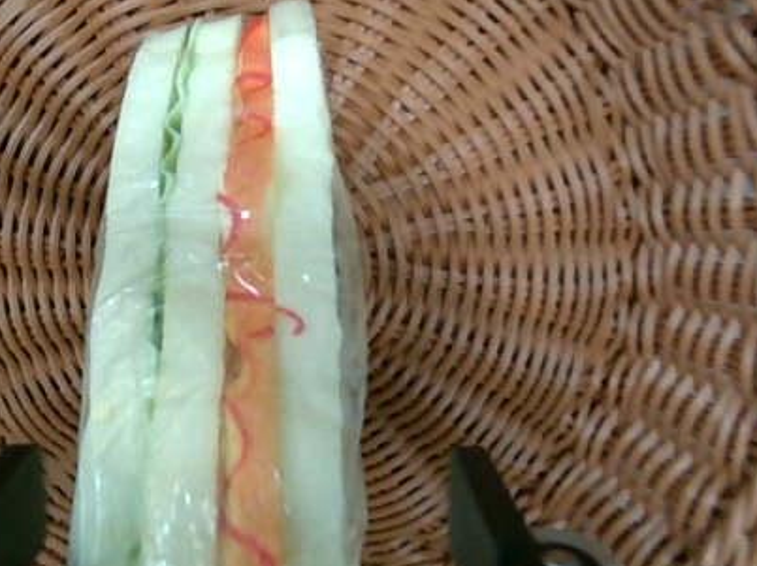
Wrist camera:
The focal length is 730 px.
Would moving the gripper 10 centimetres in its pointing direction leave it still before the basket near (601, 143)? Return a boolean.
false
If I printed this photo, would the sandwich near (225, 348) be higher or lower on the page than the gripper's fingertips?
higher
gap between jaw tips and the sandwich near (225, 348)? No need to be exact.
about 4 centimetres
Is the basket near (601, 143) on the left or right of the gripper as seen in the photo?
right
